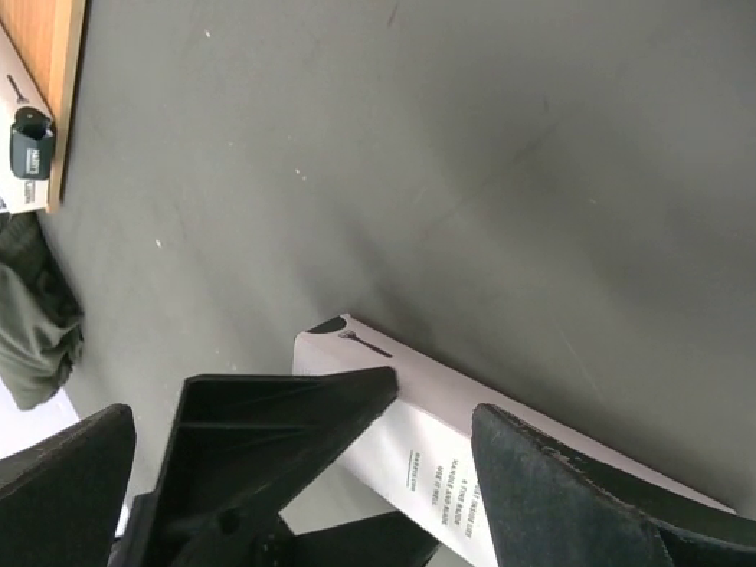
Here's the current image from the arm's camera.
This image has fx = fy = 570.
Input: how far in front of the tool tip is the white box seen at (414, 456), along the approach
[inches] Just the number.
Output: 0.9
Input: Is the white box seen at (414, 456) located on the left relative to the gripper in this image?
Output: Nope.
